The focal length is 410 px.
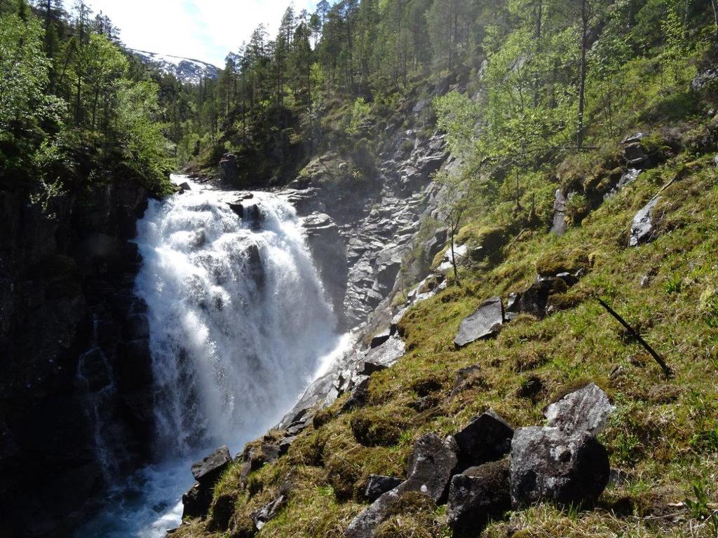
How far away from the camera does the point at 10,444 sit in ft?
64.6

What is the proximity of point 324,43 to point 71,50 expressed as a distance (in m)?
45.9

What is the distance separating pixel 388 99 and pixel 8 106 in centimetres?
4631

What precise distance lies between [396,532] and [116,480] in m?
21.9

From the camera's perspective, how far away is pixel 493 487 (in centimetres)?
505

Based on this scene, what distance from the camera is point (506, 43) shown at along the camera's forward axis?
3052cm

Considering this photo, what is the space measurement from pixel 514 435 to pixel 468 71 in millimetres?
52748

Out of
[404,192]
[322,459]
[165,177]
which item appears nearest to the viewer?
[322,459]

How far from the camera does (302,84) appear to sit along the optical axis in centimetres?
6544

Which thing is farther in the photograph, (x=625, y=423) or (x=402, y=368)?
(x=402, y=368)

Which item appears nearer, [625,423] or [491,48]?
[625,423]

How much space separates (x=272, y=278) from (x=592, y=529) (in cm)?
3063

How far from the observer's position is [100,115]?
32.9 metres

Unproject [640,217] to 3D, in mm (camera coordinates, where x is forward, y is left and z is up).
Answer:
(10906, -7516, 1376)

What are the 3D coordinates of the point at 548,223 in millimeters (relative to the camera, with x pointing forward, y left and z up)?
(16562, -7690, 1834)

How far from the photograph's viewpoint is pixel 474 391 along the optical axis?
794cm

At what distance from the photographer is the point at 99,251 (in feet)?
83.4

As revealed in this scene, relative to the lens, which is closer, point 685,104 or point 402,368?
point 402,368

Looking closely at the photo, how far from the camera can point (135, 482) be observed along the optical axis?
20.9 metres

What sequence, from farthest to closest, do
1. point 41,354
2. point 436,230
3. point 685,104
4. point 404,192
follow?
point 404,192, point 436,230, point 41,354, point 685,104

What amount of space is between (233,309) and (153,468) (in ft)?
35.6

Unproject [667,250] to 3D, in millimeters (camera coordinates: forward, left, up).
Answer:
(9047, -6825, 412)

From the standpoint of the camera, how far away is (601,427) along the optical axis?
18.0 ft
